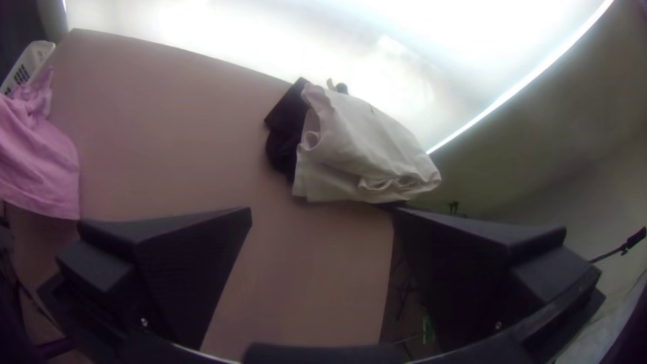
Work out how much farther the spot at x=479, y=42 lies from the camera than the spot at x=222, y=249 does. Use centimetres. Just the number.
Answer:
36.7
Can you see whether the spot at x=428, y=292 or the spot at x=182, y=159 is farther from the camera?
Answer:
spot at x=182, y=159
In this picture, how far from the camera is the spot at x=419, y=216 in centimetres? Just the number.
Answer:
8.3
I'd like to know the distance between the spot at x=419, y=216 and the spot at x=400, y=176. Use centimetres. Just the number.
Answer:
37.7
